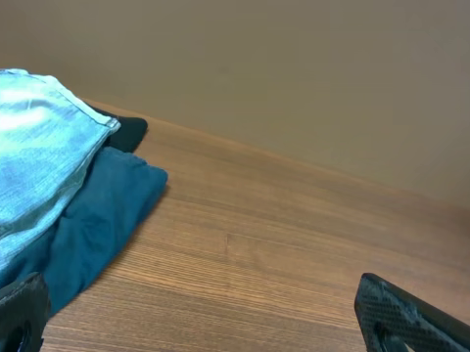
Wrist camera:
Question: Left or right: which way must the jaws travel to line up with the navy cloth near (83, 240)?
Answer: The navy cloth near (83, 240)? left.

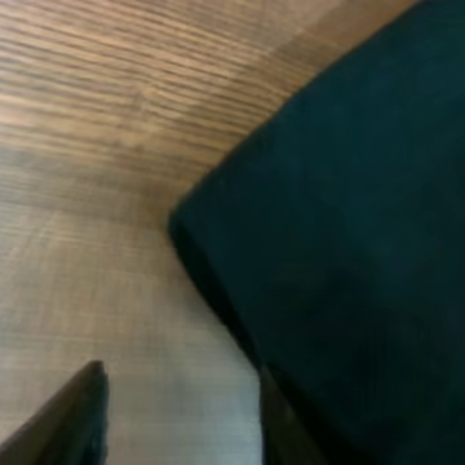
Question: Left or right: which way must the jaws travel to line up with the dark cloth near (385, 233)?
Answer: The dark cloth near (385, 233)? right.

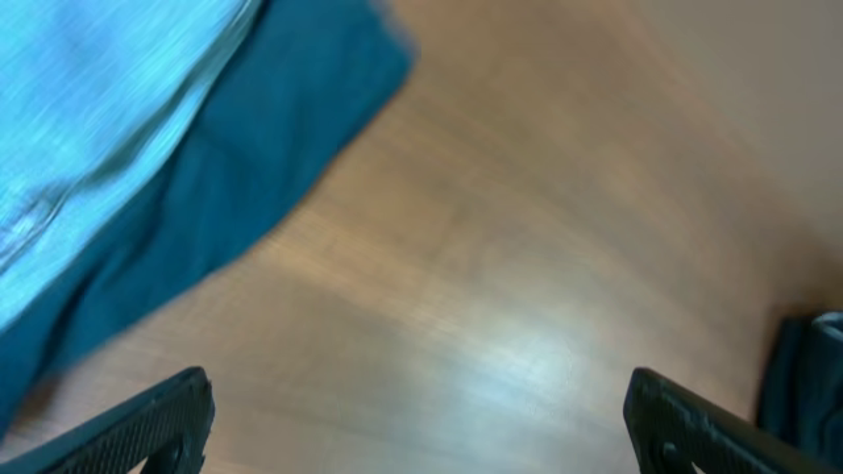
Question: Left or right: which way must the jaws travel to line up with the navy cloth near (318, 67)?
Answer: The navy cloth near (318, 67)? left.

